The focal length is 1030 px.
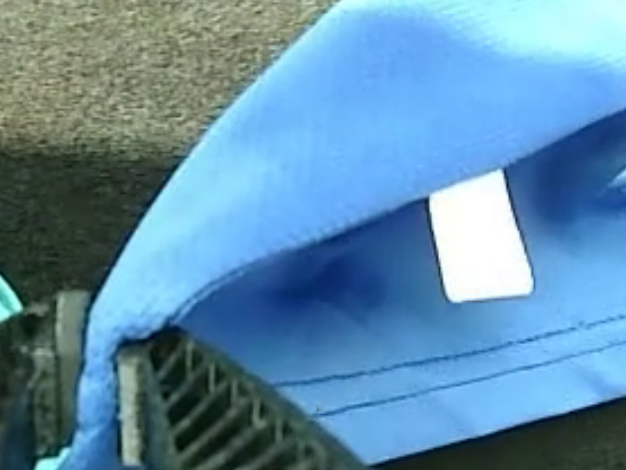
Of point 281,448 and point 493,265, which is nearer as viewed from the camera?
point 281,448

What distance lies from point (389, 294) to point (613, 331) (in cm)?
4.7

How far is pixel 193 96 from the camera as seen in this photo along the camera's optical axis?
0.220 m

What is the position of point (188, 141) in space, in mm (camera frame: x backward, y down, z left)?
(-223, -21, 27)

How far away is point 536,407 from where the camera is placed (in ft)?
0.736

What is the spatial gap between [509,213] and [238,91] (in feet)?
0.202

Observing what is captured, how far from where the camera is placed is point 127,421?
0.415 ft

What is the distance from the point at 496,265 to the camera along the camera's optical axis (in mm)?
215

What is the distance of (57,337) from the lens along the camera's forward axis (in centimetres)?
12.8

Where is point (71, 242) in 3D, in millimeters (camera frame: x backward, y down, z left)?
(-227, 2, 54)

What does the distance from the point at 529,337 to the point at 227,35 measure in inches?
3.49

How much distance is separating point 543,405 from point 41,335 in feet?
0.420

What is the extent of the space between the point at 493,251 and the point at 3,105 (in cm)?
10.8

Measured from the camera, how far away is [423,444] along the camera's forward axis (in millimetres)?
221

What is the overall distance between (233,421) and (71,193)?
12.3 cm

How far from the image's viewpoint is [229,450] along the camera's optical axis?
0.108 meters

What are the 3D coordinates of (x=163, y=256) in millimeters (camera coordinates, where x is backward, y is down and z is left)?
(-139, 3, 20)

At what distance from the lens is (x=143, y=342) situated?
133 mm

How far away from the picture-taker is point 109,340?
0.438 feet
